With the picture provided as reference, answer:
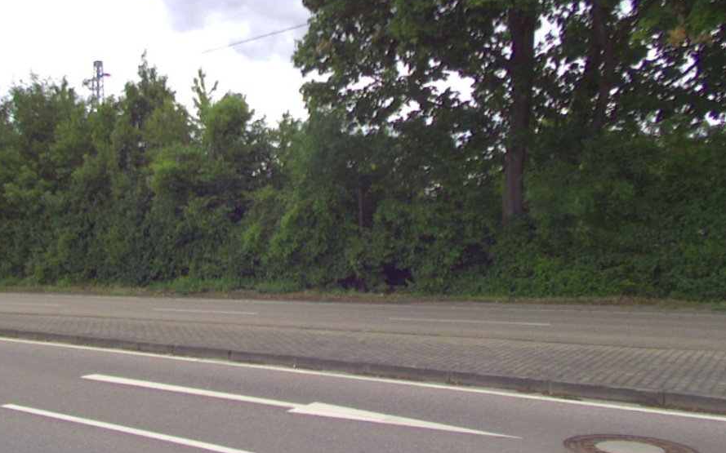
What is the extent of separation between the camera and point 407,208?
21.1 metres

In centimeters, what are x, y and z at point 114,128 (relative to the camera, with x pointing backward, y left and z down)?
(-2636, 828, -321)

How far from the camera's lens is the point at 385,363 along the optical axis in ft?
29.7

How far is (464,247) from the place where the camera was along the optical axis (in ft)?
68.3

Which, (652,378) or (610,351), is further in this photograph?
(610,351)

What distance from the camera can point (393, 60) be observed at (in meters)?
20.7

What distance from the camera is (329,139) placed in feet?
68.7

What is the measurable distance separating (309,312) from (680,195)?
8.20m

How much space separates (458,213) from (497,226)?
101 cm

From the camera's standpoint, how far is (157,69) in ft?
97.9

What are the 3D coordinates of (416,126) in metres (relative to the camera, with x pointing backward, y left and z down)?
(-21.12, -1.28, -2.45)

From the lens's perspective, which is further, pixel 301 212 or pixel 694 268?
pixel 301 212

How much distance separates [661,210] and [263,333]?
1034 cm

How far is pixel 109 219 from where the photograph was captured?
24.8m

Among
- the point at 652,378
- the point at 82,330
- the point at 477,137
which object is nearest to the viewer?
the point at 652,378

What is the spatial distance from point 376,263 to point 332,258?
1.34 meters

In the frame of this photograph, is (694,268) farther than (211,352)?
Yes

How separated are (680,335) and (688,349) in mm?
2486

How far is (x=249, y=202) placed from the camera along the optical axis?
24.8 meters

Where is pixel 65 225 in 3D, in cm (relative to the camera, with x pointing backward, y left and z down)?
(-2610, 991, -3)

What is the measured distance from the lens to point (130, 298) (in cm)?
2292

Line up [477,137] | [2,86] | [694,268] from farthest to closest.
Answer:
[2,86] → [477,137] → [694,268]

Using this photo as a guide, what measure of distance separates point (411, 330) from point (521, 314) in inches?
145
